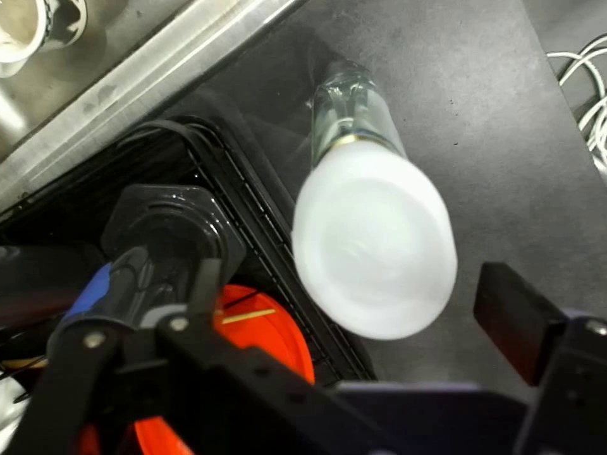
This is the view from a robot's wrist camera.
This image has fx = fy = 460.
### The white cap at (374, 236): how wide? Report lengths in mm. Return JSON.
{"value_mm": 48}

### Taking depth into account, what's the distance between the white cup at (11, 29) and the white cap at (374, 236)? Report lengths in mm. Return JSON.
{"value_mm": 429}

